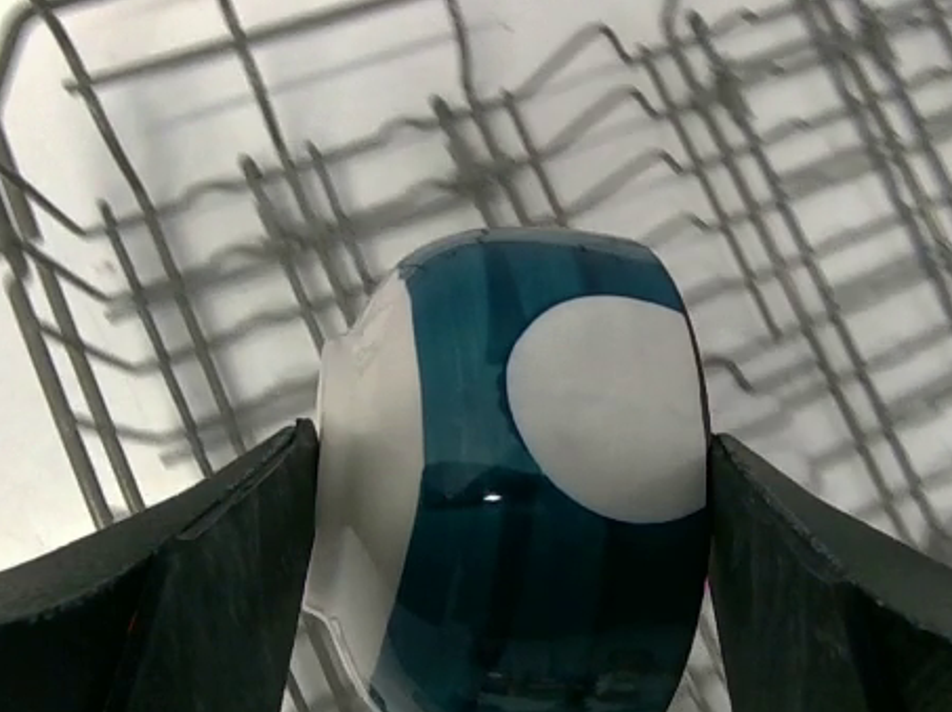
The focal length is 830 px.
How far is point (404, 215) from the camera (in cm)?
34.8
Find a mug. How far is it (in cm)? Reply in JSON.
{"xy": [509, 563], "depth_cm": 11.8}
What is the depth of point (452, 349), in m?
0.125
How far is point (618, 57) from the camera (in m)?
0.380
